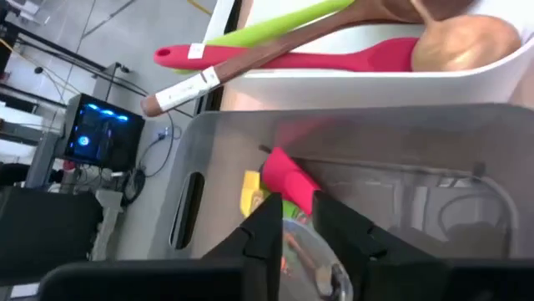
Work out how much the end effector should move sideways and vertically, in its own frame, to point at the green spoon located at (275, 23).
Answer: left by 0.7 cm / up by 7.4 cm
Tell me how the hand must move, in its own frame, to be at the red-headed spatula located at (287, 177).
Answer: right by 0.3 cm / down by 2.8 cm / forward by 8.1 cm
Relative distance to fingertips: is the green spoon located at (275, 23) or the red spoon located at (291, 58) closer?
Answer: red spoon
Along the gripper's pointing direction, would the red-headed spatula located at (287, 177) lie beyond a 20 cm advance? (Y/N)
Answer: N
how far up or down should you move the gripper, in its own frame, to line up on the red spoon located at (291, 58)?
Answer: up by 5.4 cm
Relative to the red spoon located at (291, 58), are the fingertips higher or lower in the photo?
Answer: lower
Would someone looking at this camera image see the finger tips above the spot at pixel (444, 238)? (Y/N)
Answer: Y
